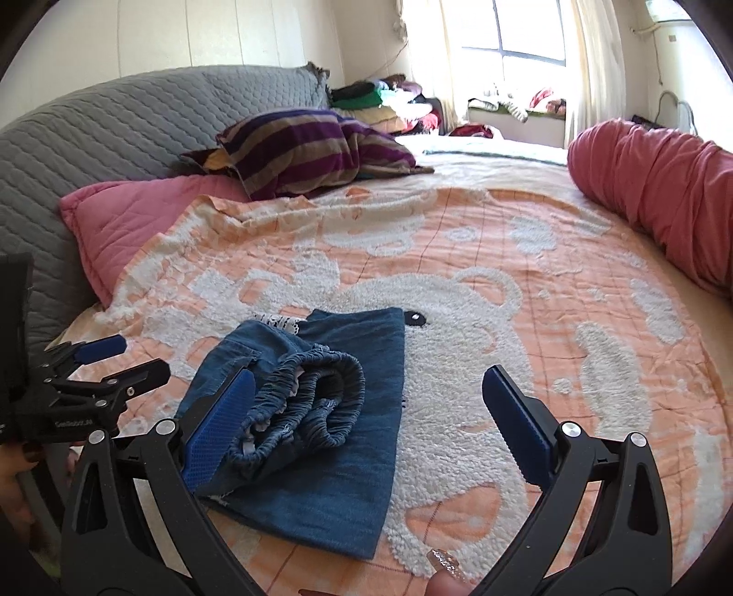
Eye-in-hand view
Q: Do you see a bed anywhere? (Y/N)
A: Y
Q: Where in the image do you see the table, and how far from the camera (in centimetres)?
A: This photo doesn't show any table.
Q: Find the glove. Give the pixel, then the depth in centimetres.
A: This image doesn't seem to have a glove in it.
